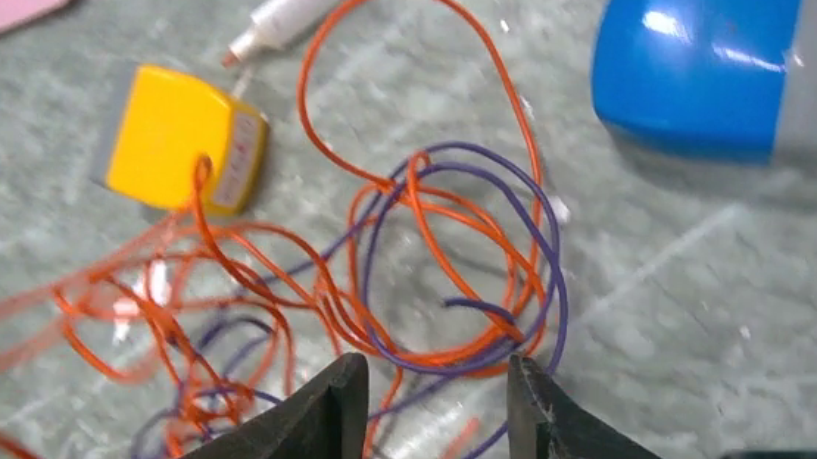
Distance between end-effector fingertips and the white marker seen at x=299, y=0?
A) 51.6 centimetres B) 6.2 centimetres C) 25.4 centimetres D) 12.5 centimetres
D
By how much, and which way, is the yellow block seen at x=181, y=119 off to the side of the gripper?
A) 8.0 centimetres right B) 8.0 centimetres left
B
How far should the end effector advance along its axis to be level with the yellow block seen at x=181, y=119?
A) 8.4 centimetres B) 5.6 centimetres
A
